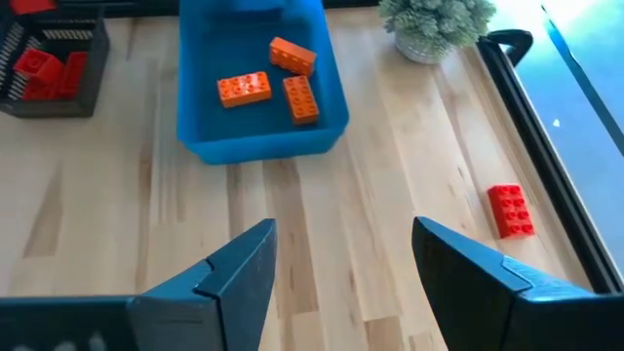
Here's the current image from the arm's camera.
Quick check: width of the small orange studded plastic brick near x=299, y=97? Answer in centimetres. It measures about 3.4 centimeters.
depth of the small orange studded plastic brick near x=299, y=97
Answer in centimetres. Close to 41.9 centimeters.
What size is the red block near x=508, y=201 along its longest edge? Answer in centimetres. Probably 6.4 centimeters.
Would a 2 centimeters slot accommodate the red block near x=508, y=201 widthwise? no
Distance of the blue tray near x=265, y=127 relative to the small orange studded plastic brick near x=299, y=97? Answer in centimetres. Close to 6.1 centimeters.
